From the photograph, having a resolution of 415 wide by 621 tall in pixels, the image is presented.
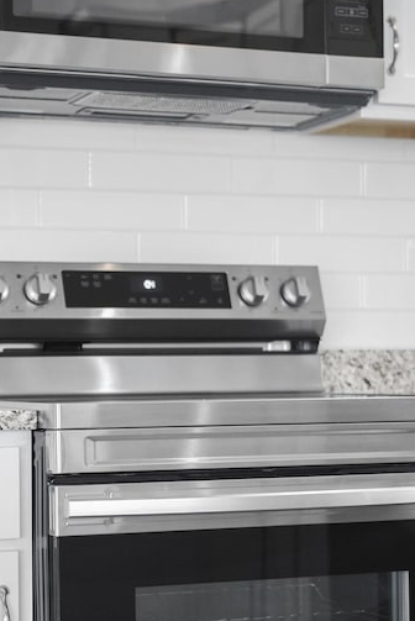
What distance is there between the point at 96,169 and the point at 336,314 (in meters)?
0.63

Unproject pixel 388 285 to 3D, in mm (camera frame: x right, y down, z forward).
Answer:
(414, -56, 3232)

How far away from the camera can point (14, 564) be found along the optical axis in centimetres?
234

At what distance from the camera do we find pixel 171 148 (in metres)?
3.09

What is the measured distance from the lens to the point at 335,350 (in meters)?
3.15

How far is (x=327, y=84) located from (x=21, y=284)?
73 centimetres

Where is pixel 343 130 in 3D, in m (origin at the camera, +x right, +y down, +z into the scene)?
(0.30, -0.40, 3.15)

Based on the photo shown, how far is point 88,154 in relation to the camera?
303cm

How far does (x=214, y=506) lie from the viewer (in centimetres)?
237

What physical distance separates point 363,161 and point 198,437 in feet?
3.58

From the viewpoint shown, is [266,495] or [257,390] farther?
[257,390]

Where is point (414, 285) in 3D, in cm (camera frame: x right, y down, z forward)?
(48, -6, 326)

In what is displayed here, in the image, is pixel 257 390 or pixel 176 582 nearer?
pixel 176 582

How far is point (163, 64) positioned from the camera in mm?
2719

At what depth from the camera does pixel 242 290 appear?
3.02 m

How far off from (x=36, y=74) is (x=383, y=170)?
3.11 feet

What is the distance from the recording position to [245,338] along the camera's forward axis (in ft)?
9.85

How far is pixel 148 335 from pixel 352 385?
20.0 inches

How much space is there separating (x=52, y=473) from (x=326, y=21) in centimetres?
111

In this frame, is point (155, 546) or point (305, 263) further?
point (305, 263)

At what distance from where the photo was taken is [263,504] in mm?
2405
